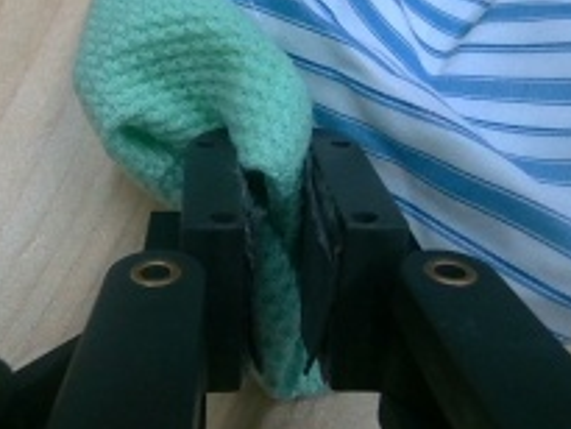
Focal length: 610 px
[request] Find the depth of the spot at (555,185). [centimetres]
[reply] 10.9 cm.
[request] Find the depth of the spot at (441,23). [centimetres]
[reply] 12.9 cm.
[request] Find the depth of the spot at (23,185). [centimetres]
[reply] 10.9 cm.
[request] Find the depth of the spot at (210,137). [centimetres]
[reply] 9.6 cm.
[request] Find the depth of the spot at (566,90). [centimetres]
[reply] 11.6 cm.
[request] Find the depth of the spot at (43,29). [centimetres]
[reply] 12.2 cm.
